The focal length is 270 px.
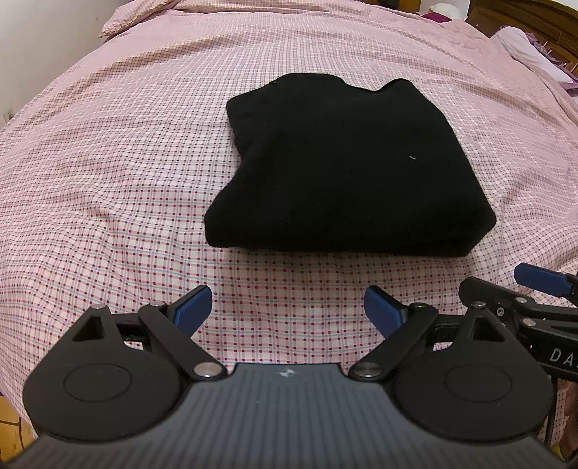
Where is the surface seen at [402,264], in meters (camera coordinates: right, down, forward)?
(0.088, 0.027, 0.196)

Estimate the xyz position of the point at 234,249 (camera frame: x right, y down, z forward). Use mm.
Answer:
(-39, 14, 192)

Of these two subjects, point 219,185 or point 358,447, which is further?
point 219,185

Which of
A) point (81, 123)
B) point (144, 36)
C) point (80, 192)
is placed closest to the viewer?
point (80, 192)

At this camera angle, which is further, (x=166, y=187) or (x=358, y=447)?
(x=166, y=187)

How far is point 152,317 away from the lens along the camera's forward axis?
0.272 ft

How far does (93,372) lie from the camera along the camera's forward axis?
0.155 ft

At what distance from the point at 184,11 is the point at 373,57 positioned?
2.741 ft

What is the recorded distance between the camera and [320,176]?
0.588 feet

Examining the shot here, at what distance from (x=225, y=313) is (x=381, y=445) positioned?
0.488 feet

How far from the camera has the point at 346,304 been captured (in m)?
0.180

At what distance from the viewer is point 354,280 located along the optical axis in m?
0.187

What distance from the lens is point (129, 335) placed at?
0.081m

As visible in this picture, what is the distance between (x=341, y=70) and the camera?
387mm

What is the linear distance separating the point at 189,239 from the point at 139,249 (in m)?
0.041

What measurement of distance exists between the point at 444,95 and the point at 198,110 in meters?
0.411

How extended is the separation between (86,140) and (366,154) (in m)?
0.327

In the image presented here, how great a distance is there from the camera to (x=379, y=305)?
11.3 centimetres

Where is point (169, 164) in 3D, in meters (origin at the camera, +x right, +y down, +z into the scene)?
(-0.116, -0.063, 0.241)

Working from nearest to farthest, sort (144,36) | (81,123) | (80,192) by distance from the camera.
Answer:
1. (80,192)
2. (81,123)
3. (144,36)

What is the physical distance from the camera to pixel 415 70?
1.442 feet

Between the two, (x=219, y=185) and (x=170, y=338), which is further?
(x=219, y=185)

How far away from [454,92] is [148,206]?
53.2 centimetres
